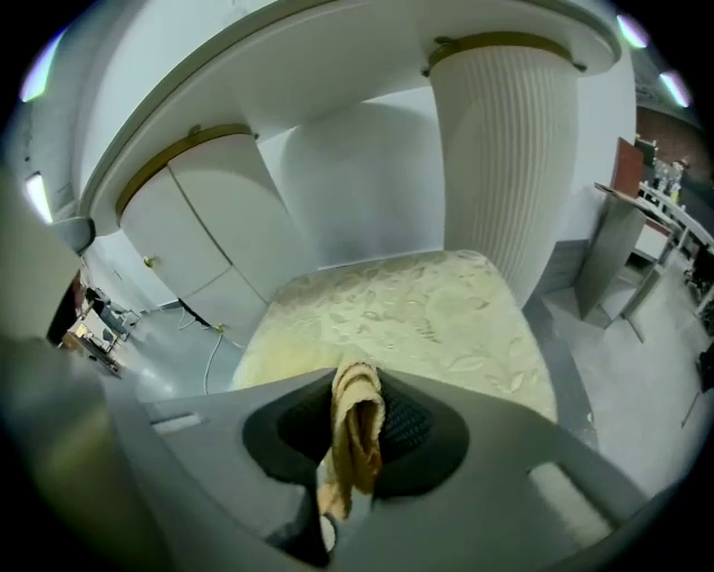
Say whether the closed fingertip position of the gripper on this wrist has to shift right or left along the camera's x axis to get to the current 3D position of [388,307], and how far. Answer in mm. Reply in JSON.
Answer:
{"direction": "right", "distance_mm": 42}

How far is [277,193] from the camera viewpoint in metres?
0.38

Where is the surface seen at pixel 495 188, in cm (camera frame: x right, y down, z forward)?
(22.5, -15.9, 20.2)

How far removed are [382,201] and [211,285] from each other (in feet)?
2.06

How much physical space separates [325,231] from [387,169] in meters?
0.38

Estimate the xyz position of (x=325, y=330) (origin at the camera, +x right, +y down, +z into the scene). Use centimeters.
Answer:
(-3.4, 4.8, 18.1)

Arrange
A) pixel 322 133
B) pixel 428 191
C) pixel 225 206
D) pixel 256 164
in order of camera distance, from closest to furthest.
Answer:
pixel 225 206, pixel 256 164, pixel 322 133, pixel 428 191

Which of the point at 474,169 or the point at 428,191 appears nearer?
the point at 474,169

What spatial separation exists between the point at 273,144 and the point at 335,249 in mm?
526

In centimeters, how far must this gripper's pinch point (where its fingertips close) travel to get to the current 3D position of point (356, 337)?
5.7

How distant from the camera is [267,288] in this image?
366 mm

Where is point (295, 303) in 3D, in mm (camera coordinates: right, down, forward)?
(-87, 24, 231)

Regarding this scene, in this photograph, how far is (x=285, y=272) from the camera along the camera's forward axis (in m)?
0.40

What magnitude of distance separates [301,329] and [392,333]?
0.11 m

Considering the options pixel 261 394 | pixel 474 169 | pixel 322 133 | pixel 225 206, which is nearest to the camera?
pixel 261 394

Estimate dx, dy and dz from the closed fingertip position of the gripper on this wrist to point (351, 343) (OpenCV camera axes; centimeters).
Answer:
(0.3, 0.3, 5.3)

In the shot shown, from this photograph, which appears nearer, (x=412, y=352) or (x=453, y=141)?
(x=412, y=352)

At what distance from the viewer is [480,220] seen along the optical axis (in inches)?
10.28

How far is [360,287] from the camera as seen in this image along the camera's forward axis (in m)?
0.21

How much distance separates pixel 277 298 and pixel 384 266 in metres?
0.17

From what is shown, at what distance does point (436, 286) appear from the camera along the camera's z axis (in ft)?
0.58

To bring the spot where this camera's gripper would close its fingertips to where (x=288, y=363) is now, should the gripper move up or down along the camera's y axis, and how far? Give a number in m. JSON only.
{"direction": "down", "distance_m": 0.028}

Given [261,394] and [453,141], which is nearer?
[261,394]

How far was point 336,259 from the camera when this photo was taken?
860 millimetres

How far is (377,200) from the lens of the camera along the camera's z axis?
2.062 feet

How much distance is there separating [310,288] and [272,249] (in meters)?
0.20

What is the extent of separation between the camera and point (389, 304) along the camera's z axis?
7.11 inches
